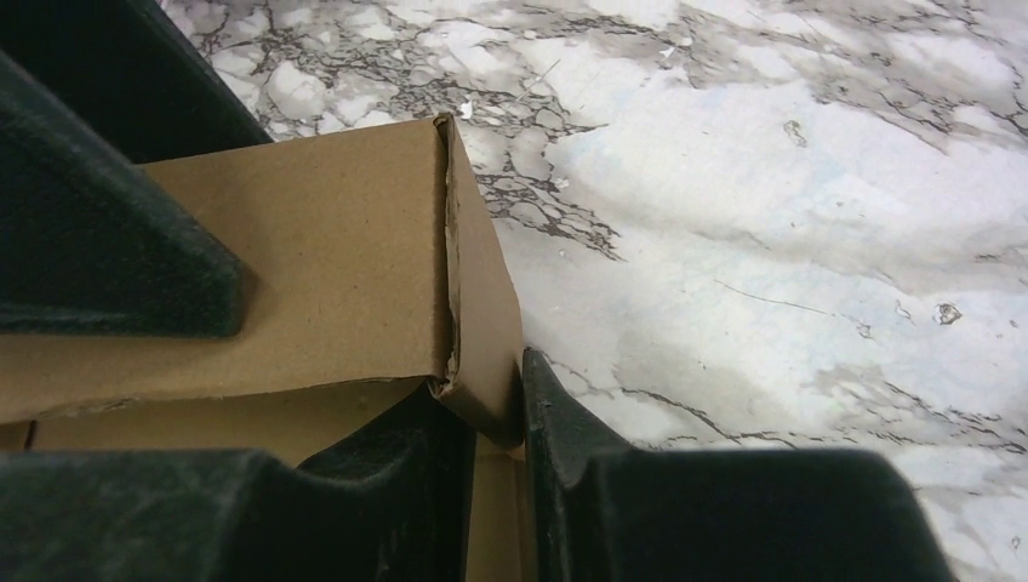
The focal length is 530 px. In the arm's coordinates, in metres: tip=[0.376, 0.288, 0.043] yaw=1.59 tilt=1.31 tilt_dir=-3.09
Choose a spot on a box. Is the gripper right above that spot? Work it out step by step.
Box: at (348, 212)
Where the gripper would land: (498, 360)
Error right in the picture ≈ -0.014 m
Error up in the picture ≈ 0.004 m
Picture right, in the arm's axes = (cos(yaw), sin(yaw)) = (cos(1.59), sin(1.59)) = (-0.019, 1.000)
Picture up, in the arm's axes = (-sin(yaw), cos(yaw)) = (-1.000, -0.019)
Move = error right × picture right + error up × picture up = -0.014 × (-0.019, 1.000) + 0.004 × (-1.000, -0.019) = (-0.004, -0.014) m
New position = tip + move = (0.376, 0.288) + (-0.004, -0.014) = (0.372, 0.274) m
Distance to move = √((-0.004)² + (-0.014)²) = 0.015 m
Lined up (within 0.02 m)? 0.015 < 0.02, so yes
